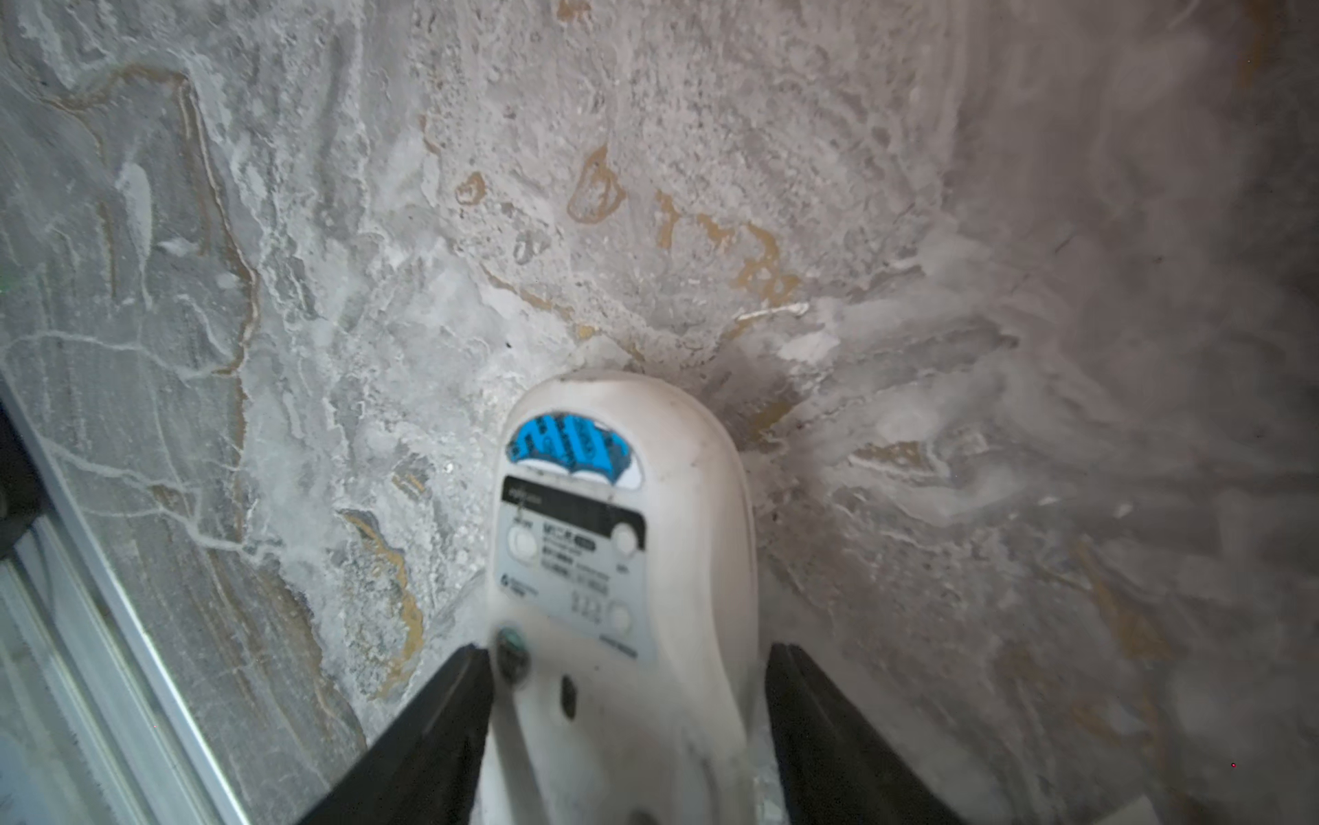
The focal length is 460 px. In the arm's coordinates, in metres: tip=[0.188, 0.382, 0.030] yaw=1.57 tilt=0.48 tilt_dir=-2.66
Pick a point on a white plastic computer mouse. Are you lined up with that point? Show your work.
White plastic computer mouse: at (627, 557)
Spot straight below the gripper: (636, 669)
Error right in the image ≈ 0.003 m
Error up in the image ≈ 0.028 m
Image right, in the arm's axes = (cos(yaw), sin(yaw)) = (cos(1.57), sin(1.57)) = (0.001, 1.000)
Image up, in the arm's axes = (-sin(yaw), cos(yaw)) = (-1.000, 0.001)
Move = error right × image right + error up × image up = 0.003 × (0.001, 1.000) + 0.028 × (-1.000, 0.001) = (-0.028, 0.003) m
Target = tip + move = (0.188, 0.382) + (-0.028, 0.003) = (0.160, 0.385) m
Length of the move = √((-0.028)² + 0.003²) = 0.028 m
Lined up (within 0.02 m)? 0.028 ≥ 0.02, so no
